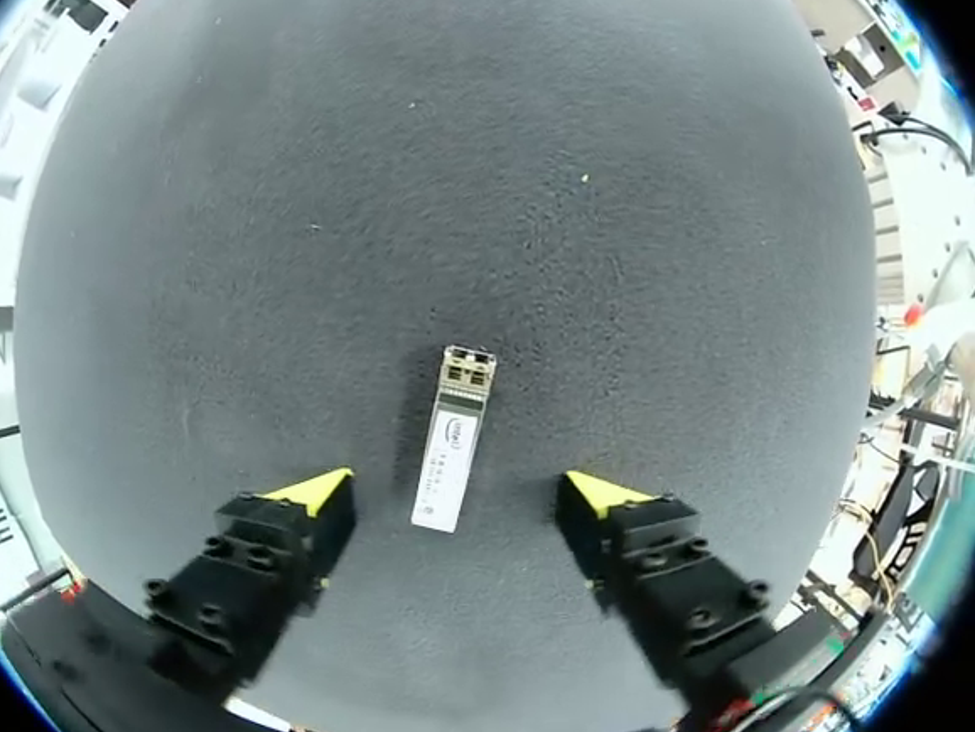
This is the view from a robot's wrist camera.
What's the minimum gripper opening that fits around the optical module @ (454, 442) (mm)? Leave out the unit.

13

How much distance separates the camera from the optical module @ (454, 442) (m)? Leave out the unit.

0.094

